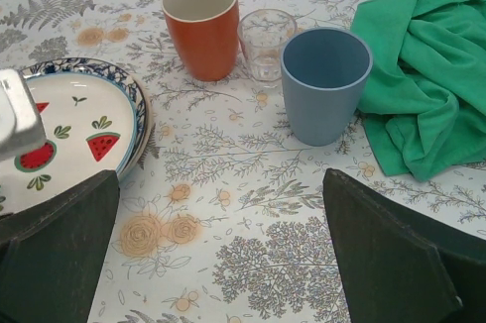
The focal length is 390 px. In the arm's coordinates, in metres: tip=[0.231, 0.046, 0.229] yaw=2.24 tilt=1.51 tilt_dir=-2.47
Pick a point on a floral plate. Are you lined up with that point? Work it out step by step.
Floral plate: at (94, 124)
Spot straight below the gripper: (253, 306)
Offset right in the image ≈ -0.156 m
Offset up in the image ≈ 0.173 m
Image right, in the arm's axes = (cos(yaw), sin(yaw)) = (cos(2.24), sin(2.24)) = (-0.620, 0.784)
Image up, in the arm's axes = (-sin(yaw), cos(yaw)) = (-0.784, -0.620)
Move = offset right · image right + offset up · image up = -0.156 · (-0.620, 0.784) + 0.173 · (-0.784, -0.620) = (-0.039, -0.230) m
Goal = tip + move = (0.231, 0.046) + (-0.039, -0.230) = (0.192, -0.184) m
Length of the move = √((-0.039)² + (-0.230)²) = 0.233 m
Lined up (within 0.02 m)? 0.233 ≥ 0.02, so no
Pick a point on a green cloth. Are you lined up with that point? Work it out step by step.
Green cloth: at (451, 97)
Spot straight below the gripper: (253, 306)
Offset right in the image ≈ 0.181 m
Offset up in the image ≈ 0.146 m
Image right, in the arm's axes = (cos(yaw), sin(yaw)) = (cos(2.24), sin(2.24)) = (-0.620, 0.784)
Image up, in the arm's axes = (-sin(yaw), cos(yaw)) = (-0.784, -0.620)
Move = offset right · image right + offset up · image up = 0.181 · (-0.620, 0.784) + 0.146 · (-0.784, -0.620) = (-0.227, 0.051) m
Goal = tip + move = (0.231, 0.046) + (-0.227, 0.051) = (0.004, 0.097) m
Length of the move = √((-0.227)² + 0.051²) = 0.233 m
Lined up (within 0.02 m)? 0.233 ≥ 0.02, so no
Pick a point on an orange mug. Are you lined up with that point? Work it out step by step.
Orange mug: at (199, 3)
Spot straight below the gripper: (253, 306)
Offset right in the image ≈ -0.044 m
Offset up in the image ≈ 0.307 m
Image right, in the arm's axes = (cos(yaw), sin(yaw)) = (cos(2.24), sin(2.24)) = (-0.620, 0.784)
Image up, in the arm's axes = (-sin(yaw), cos(yaw)) = (-0.784, -0.620)
Move = offset right · image right + offset up · image up = -0.044 · (-0.620, 0.784) + 0.307 · (-0.784, -0.620) = (-0.213, -0.225) m
Goal = tip + move = (0.231, 0.046) + (-0.213, -0.225) = (0.018, -0.179) m
Length of the move = √((-0.213)² + (-0.225)²) = 0.310 m
Lined up (within 0.02 m)? 0.310 ≥ 0.02, so no
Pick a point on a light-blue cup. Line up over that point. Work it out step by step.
Light-blue cup: at (325, 60)
Spot straight below the gripper: (253, 306)
Offset right in the image ≈ 0.083 m
Offset up in the image ≈ 0.205 m
Image right, in the arm's axes = (cos(yaw), sin(yaw)) = (cos(2.24), sin(2.24)) = (-0.620, 0.784)
Image up, in the arm's axes = (-sin(yaw), cos(yaw)) = (-0.784, -0.620)
Move = offset right · image right + offset up · image up = 0.083 · (-0.620, 0.784) + 0.205 · (-0.784, -0.620) = (-0.212, -0.062) m
Goal = tip + move = (0.231, 0.046) + (-0.212, -0.062) = (0.019, -0.016) m
Length of the move = √((-0.212)² + (-0.062)²) = 0.221 m
Lined up before moving (within 0.02 m)? 0.221 ≥ 0.02, so no
